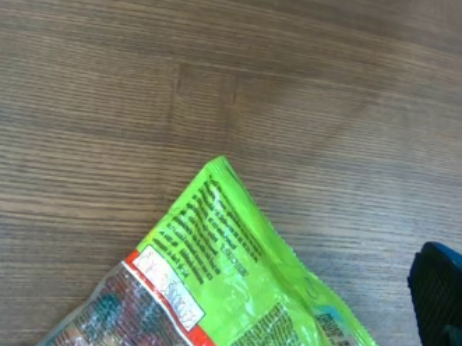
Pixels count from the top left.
offset from gripper axis to the green packet - Right 0.011 meters, then down 0.111 meters
fingertip plane to the green packet - 0.091 meters
